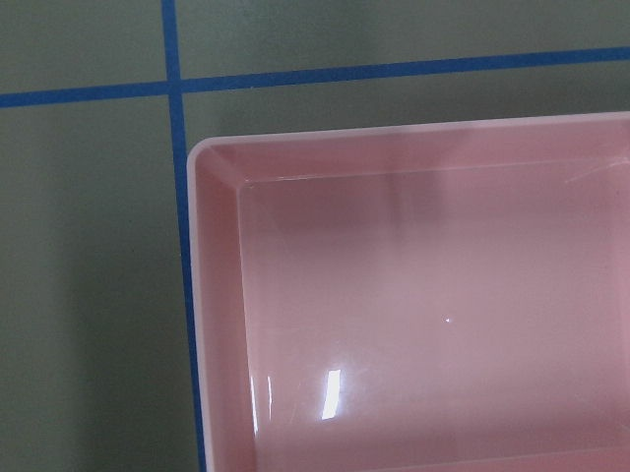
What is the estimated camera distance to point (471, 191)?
340 millimetres

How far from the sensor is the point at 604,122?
0.257m

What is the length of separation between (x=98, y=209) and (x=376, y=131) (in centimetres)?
21.9

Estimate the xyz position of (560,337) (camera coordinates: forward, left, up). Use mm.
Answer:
(342, -184, -78)

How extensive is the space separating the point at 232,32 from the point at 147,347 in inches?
9.56

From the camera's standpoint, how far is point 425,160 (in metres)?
0.311

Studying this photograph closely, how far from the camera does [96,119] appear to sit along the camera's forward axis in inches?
13.25

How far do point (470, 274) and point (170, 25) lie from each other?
0.291 metres

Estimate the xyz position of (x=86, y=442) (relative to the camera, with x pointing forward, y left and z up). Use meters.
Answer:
(0.335, 0.170, -0.154)

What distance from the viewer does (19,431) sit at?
334mm

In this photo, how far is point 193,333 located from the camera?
0.338 meters

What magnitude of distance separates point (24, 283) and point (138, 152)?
0.420ft

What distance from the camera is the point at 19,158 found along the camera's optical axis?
13.18 inches

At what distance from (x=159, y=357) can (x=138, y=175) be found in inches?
5.35

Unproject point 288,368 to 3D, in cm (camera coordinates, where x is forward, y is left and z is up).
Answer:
(33.6, 2.0, -9.9)

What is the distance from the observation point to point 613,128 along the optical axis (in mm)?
275

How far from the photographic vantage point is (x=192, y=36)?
33.9cm

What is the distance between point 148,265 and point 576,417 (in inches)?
13.41
